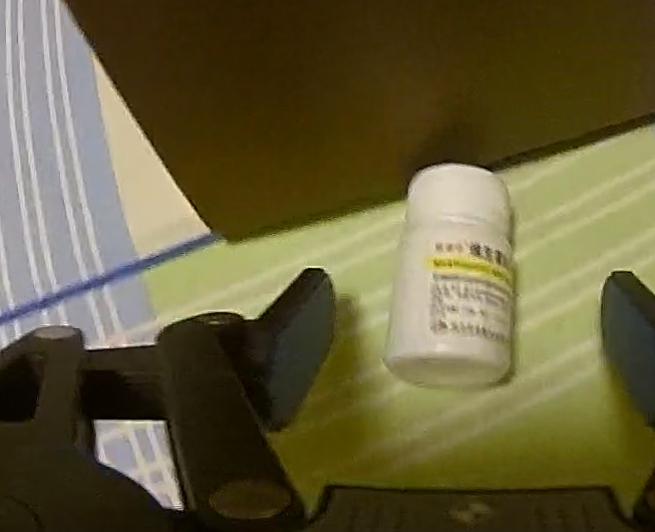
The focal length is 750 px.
Depth estimate for the surface at x=149, y=62, please.

0.127 m.

how far is it the surface at x=149, y=62 to the surface at x=29, y=73

0.124 m.

What's nearer the camera in this picture, the surface at x=78, y=11 or the surface at x=566, y=336?

The surface at x=78, y=11.

Between the surface at x=29, y=73 and the surface at x=388, y=153, which is nearer the lens?

The surface at x=388, y=153.

Estimate the distance from the camera to the surface at x=614, y=426.

0.164 m.

